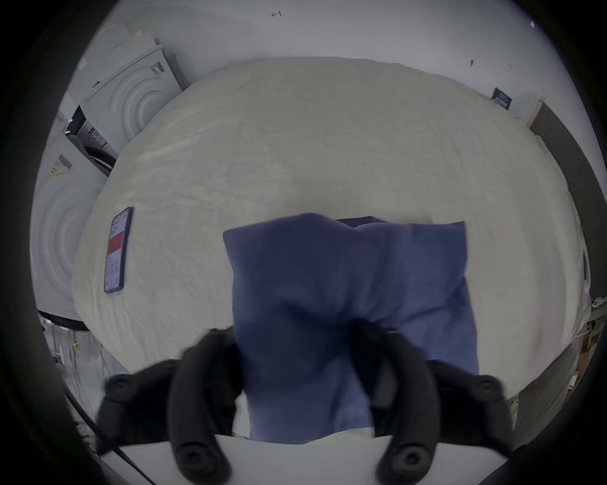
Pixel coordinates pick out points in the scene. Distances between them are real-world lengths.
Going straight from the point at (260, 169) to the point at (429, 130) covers 0.321 m.
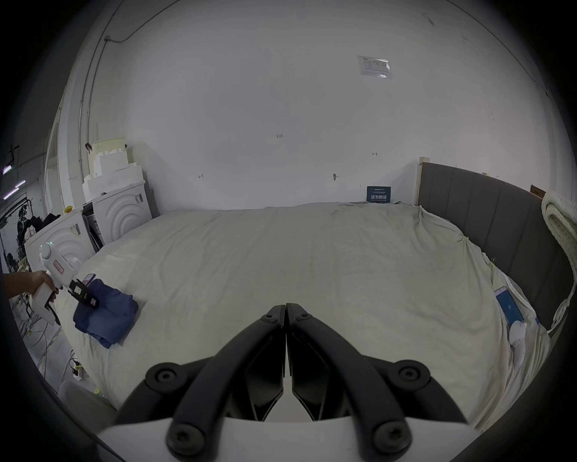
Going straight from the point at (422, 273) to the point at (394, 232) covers 0.255 m.
